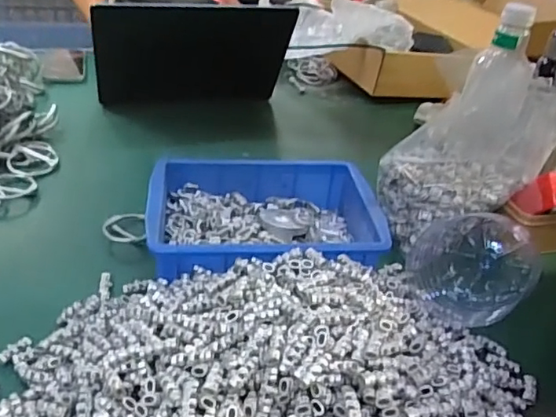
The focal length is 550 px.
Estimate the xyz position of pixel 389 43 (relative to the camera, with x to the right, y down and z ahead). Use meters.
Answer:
(0.210, -0.310, 1.033)

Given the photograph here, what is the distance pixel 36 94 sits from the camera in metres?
0.90

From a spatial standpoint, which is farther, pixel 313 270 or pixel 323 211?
pixel 323 211

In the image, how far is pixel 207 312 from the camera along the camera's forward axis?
442 millimetres

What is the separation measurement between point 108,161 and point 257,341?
453 millimetres

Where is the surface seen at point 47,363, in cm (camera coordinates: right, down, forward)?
(-18.9, 12.8, 45.1)

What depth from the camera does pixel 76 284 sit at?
565 mm

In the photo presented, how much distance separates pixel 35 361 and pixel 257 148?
1.607ft

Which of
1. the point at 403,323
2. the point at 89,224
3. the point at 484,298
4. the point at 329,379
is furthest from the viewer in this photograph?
the point at 89,224

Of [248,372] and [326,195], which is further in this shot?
[326,195]

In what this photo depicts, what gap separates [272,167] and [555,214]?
1.101 feet

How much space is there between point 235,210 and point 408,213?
0.20 metres

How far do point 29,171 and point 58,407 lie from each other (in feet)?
1.30

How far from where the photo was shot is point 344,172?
26.91 inches

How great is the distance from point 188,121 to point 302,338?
57.5 centimetres

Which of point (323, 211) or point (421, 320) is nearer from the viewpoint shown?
point (421, 320)

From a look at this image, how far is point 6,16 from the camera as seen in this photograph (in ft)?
7.90

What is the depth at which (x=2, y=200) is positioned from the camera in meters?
0.66

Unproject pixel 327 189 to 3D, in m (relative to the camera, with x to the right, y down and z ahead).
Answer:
(0.063, -0.024, 0.691)

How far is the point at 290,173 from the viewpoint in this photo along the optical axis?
26.54 inches

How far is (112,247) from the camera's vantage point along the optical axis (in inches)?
24.13

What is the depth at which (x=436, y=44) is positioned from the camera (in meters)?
1.10

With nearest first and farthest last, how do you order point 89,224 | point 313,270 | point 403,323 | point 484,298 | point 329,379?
point 329,379 → point 403,323 → point 313,270 → point 484,298 → point 89,224
